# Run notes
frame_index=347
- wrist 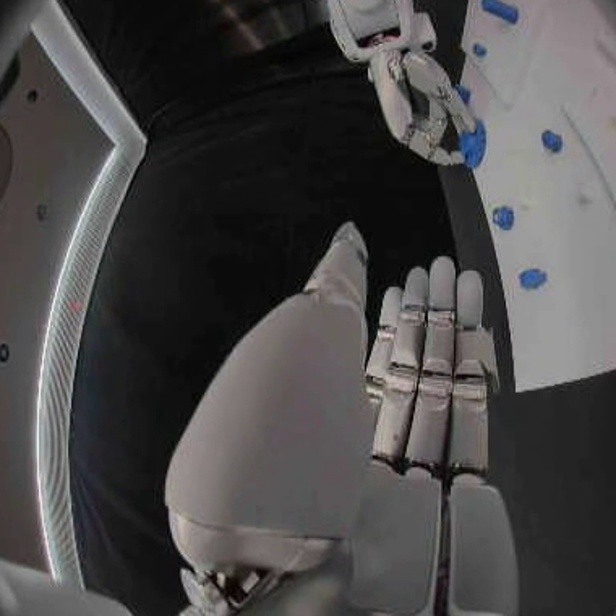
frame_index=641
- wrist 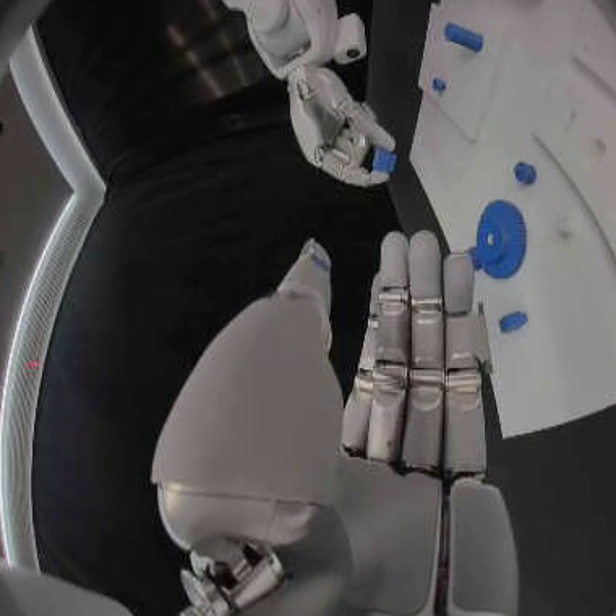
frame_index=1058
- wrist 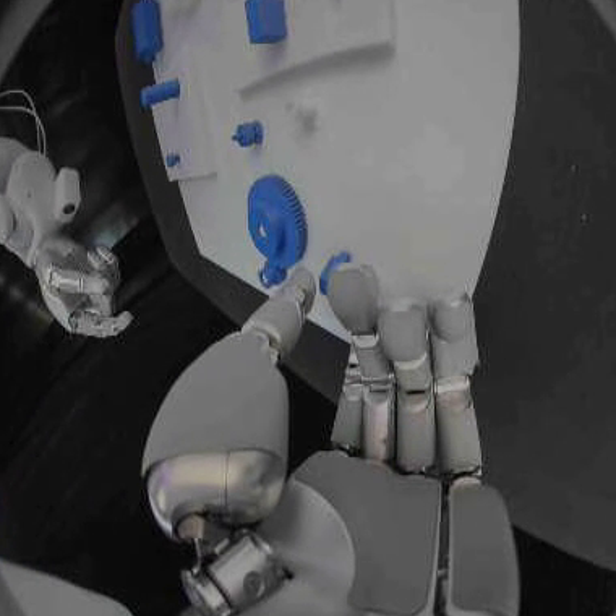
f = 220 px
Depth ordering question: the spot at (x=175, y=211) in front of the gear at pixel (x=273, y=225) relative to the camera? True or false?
false
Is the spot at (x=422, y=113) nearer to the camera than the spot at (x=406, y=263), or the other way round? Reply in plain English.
Of the spot at (x=406, y=263) and the spot at (x=422, y=113), nearest the camera position is the spot at (x=422, y=113).
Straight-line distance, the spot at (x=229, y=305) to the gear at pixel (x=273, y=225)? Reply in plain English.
Between the spot at (x=229, y=305) and the gear at pixel (x=273, y=225), the distance is 29.3 cm.
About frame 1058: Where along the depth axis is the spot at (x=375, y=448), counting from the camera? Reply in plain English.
The spot at (x=375, y=448) appears at a camera distance of 8.9 cm.
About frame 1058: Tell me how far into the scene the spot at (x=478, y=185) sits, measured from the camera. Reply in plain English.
The depth at the spot at (x=478, y=185) is 7.3 cm.
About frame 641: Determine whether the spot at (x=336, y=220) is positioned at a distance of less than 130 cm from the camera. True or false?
true
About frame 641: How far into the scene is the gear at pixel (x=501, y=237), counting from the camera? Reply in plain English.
From where the picture was taken, the gear at pixel (x=501, y=237) is about 14.4 cm away.
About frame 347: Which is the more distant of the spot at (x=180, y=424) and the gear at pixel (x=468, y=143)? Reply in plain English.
Between the gear at pixel (x=468, y=143) and the spot at (x=180, y=424), the one that lies farther from the camera is the spot at (x=180, y=424).
